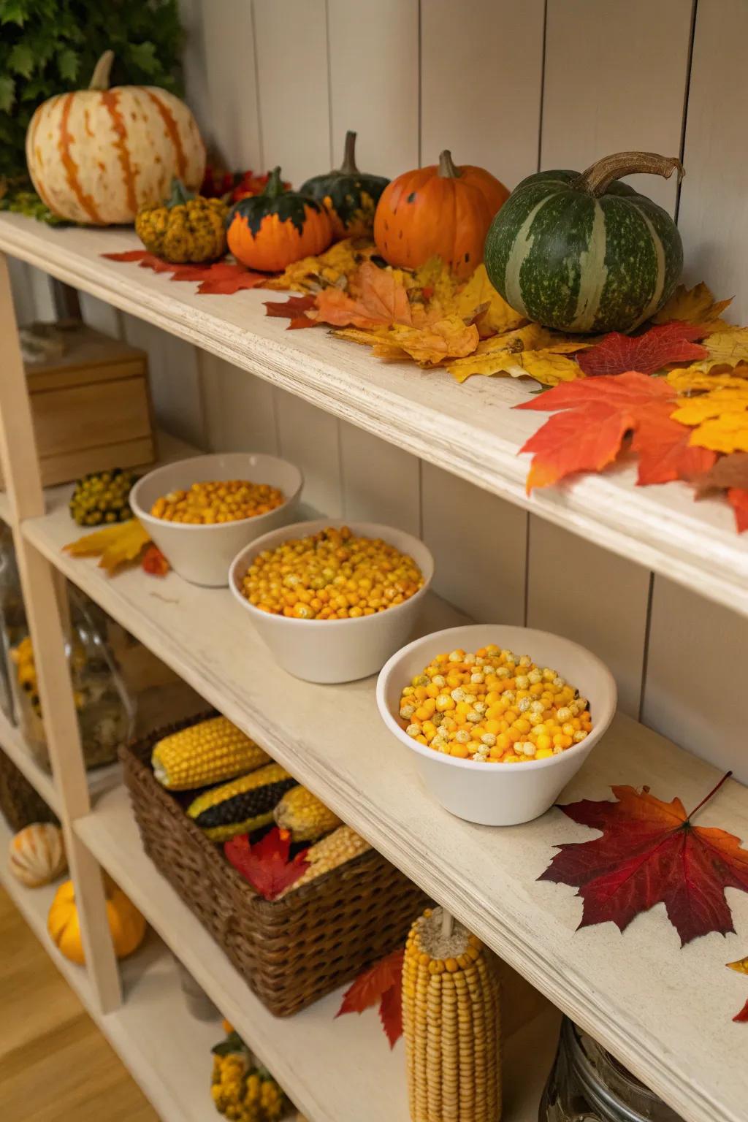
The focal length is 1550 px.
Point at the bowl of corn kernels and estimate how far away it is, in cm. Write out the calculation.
Location: (496, 716)
Edge pixels: (377, 703), (608, 725)
Apparent span = √((608 - 377)² + (725 - 703)²) = 232 px
Actual span ≈ 14.3 cm
Depth = focal length · actual span / apparent span = 1550 · 14.3 / 232 = 95.5 cm
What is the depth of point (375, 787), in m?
0.992
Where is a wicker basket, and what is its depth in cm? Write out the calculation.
Location: (274, 928)
Edge pixels: (126, 782), (372, 962)
Apparent span = √((372 - 126)² + (962 - 782)²) = 305 px
Actual span ≈ 24.5 cm
Depth = focal length · actual span / apparent span = 1550 · 24.5 / 305 = 124.5 cm
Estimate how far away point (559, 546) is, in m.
1.112
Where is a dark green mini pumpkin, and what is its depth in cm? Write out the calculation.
Location: (586, 246)
Edge pixels: (489, 275), (673, 223)
Apparent span = √((673 - 489)² + (275 - 223)²) = 191 px
Actual span ≈ 10.4 cm
Depth = focal length · actual span / apparent span = 1550 · 10.4 / 191 = 84.4 cm
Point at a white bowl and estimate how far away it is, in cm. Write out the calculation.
Location: (500, 779)
Edge pixels: (404, 745), (615, 698)
Apparent span = √((615 - 404)² + (745 - 698)²) = 216 px
Actual span ≈ 13.1 cm
Depth = focal length · actual span / apparent span = 1550 · 13.1 / 216 = 94.0 cm
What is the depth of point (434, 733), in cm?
94.3
